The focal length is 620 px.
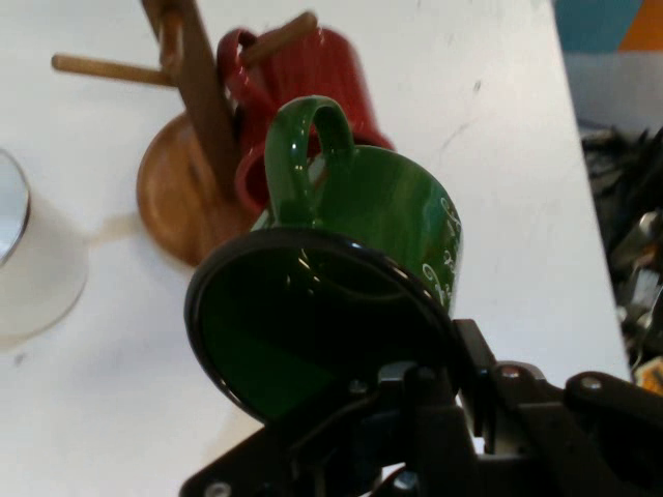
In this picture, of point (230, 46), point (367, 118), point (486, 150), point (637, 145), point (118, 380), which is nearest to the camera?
point (230, 46)

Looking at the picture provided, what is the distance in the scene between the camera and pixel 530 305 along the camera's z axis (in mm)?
421

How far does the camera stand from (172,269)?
447 mm

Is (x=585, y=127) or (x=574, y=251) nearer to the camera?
(x=574, y=251)

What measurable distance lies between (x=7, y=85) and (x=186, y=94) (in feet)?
0.893

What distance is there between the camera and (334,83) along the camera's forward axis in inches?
14.39

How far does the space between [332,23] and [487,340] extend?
28.8cm

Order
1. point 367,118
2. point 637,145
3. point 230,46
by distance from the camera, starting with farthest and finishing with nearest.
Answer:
point 637,145
point 367,118
point 230,46

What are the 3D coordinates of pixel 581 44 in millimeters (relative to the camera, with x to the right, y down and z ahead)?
(441, -362, 1119)

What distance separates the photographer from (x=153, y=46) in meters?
0.525

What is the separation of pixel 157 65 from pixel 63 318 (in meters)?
0.218

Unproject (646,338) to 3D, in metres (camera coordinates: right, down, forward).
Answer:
(0.357, 0.102, 0.717)

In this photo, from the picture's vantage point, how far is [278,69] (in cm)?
35.8

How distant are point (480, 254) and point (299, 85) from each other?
0.573ft

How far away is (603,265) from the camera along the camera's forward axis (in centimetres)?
42.9

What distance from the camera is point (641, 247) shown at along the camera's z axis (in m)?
0.755

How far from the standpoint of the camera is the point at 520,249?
1.431ft

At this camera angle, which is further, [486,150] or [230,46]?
[486,150]

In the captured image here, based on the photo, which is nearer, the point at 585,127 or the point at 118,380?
the point at 118,380

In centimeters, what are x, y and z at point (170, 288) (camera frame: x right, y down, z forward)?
(-11.4, 2.8, 44.2)

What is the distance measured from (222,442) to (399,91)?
29.0 cm

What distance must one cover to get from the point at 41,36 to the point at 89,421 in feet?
1.082

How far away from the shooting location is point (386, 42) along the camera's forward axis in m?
0.509
